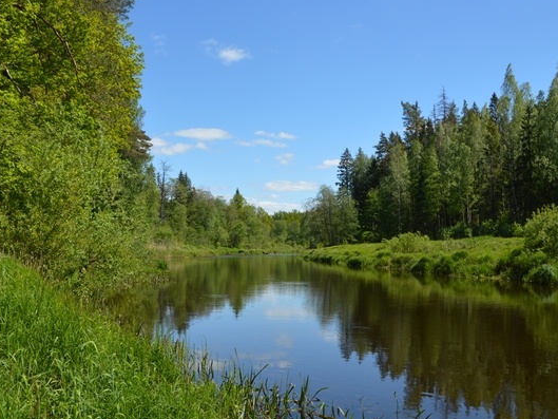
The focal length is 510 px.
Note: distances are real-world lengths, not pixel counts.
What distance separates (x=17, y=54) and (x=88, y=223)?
8821 millimetres

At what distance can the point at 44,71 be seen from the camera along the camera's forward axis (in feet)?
66.2

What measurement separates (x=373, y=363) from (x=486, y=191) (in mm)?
58742

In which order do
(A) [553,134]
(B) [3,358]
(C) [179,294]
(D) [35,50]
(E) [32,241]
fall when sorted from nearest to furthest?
1. (B) [3,358]
2. (E) [32,241]
3. (D) [35,50]
4. (C) [179,294]
5. (A) [553,134]

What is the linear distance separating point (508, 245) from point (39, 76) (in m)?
31.4

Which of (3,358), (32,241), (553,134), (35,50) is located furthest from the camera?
(553,134)

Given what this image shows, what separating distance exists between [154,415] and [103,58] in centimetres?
2078

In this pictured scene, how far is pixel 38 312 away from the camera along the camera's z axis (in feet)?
22.5

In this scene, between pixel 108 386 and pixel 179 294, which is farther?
pixel 179 294

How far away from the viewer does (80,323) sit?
7.23 metres

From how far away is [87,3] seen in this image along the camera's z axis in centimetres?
1829

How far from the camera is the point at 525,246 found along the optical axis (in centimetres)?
3217

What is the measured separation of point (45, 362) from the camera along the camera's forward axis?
570cm

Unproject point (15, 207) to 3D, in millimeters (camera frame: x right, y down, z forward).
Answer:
(-6526, -50, 12366)

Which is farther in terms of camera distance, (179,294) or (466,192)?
(466,192)

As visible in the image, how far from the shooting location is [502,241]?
41714mm

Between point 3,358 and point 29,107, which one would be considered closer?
point 3,358

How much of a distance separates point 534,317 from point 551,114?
46235 millimetres

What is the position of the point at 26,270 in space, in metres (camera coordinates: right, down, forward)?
(-4.59, 1.11, 9.12)

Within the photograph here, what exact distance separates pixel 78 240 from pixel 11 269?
171 inches

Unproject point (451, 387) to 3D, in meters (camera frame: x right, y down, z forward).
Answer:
(3.72, 3.85, 11.41)

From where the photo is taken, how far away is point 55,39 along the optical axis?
2007 centimetres

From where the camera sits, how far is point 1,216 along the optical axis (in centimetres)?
1159
